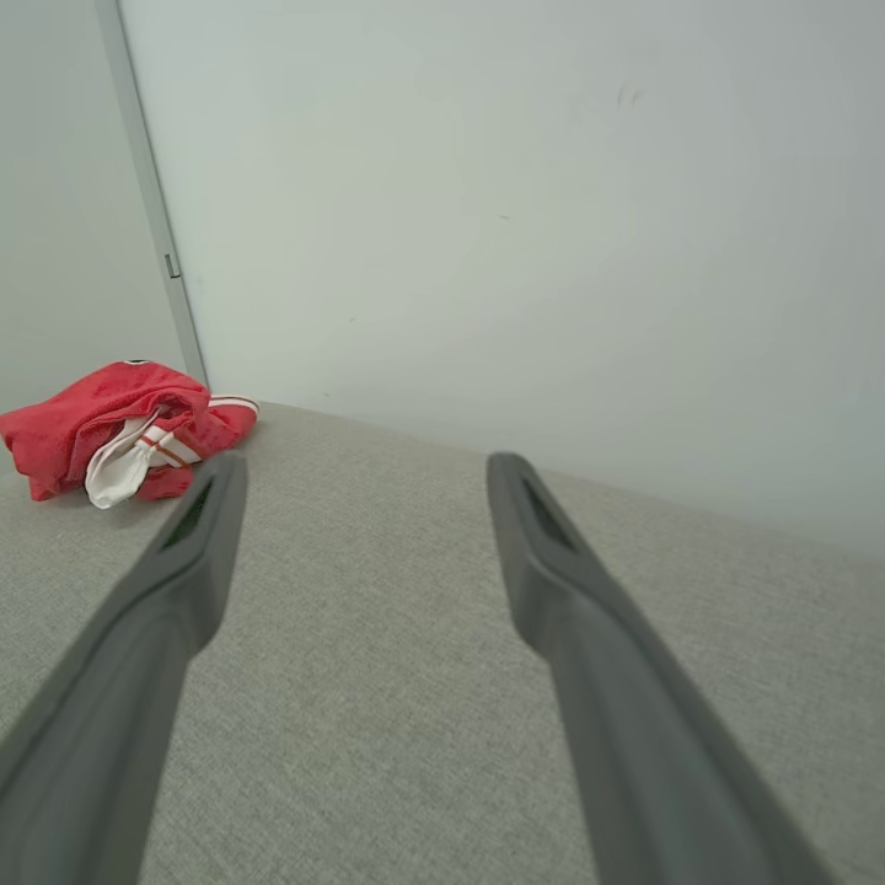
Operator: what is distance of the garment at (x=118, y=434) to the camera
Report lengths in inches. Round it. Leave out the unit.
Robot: 16
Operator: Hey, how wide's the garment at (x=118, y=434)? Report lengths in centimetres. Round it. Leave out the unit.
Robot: 15
